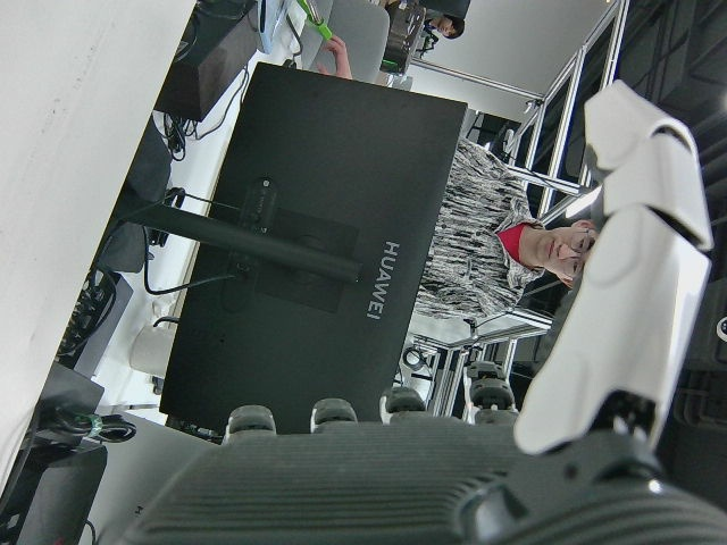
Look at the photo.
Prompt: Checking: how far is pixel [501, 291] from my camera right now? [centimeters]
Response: 174.0 cm

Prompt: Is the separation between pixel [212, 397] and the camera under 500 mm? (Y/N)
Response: N

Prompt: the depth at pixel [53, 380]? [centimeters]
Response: 61.7 cm

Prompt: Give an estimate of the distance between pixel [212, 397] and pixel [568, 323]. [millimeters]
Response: 714 mm

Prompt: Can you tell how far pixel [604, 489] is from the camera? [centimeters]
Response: 7.9 cm

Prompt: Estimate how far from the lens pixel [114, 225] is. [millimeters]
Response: 660 mm

